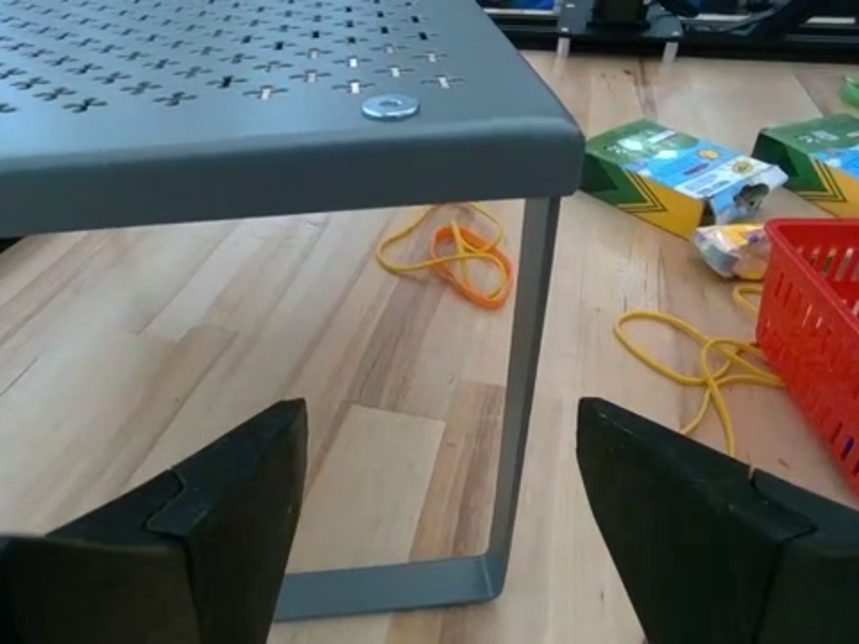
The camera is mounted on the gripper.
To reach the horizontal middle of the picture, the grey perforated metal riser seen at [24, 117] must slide right.
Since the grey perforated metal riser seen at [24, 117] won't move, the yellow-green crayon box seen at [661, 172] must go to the left in the image to meet it.
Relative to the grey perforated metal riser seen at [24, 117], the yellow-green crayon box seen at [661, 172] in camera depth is farther.
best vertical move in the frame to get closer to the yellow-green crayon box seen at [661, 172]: up
